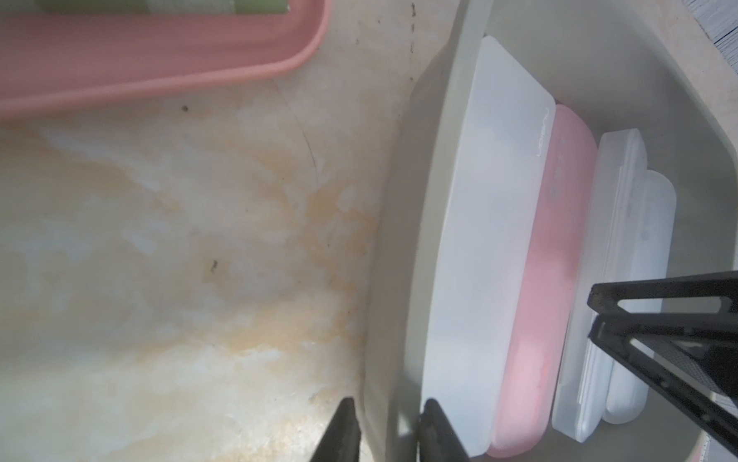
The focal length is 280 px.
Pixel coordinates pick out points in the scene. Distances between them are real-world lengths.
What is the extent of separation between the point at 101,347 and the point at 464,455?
12.2cm

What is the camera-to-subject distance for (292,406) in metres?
0.13

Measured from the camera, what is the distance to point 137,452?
0.10 m

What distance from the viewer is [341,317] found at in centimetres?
13.7

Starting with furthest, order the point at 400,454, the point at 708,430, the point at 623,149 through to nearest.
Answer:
1. the point at 623,149
2. the point at 708,430
3. the point at 400,454

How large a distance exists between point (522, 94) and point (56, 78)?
18.2 centimetres

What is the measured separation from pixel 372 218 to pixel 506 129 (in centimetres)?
7.8

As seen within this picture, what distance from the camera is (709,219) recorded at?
21.4cm

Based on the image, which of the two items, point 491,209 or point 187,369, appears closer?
point 187,369

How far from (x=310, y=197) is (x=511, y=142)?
103 millimetres

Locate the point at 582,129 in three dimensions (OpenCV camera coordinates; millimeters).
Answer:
(133, -59, 172)

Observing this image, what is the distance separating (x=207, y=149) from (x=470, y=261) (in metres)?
0.12

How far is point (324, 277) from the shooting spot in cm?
13.3

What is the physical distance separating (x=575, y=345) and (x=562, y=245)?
0.07 meters

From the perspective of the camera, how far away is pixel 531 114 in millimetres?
147

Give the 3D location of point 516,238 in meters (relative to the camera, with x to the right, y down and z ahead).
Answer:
(0.079, 0.004, 0.145)

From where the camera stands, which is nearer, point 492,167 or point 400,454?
point 400,454

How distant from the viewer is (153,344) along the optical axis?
10.5 centimetres

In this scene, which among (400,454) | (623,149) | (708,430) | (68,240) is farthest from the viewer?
(623,149)

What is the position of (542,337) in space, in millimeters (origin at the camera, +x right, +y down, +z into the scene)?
(106, 61, 164)

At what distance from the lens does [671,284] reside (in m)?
0.14

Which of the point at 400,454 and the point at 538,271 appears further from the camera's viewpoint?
the point at 538,271

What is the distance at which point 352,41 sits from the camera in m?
0.14
